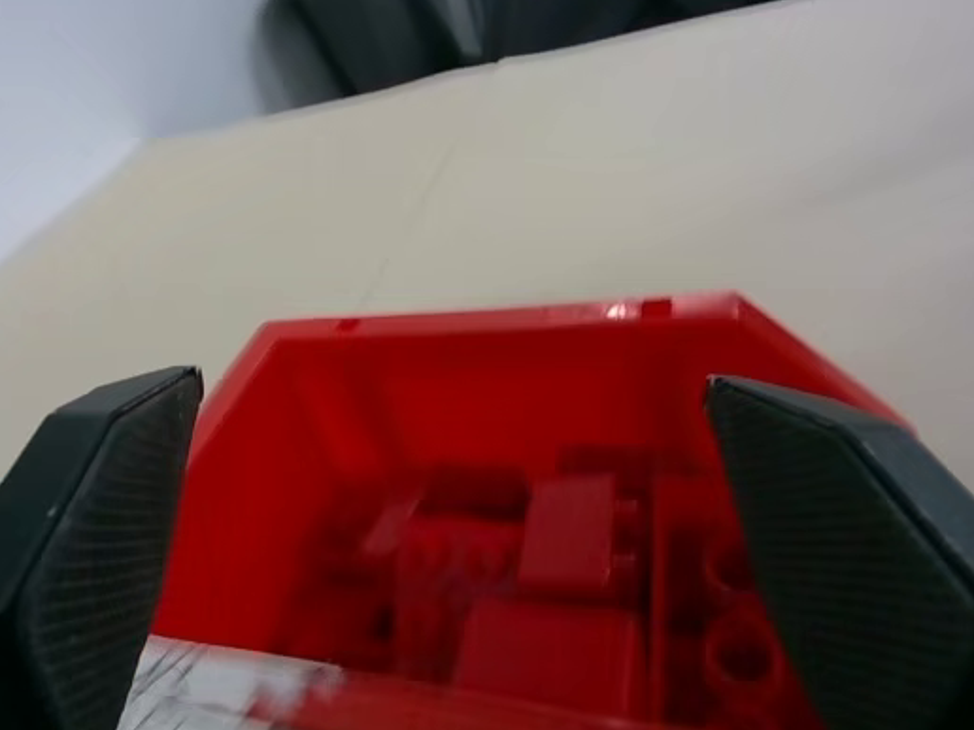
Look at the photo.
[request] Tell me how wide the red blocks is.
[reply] 2.7 centimetres
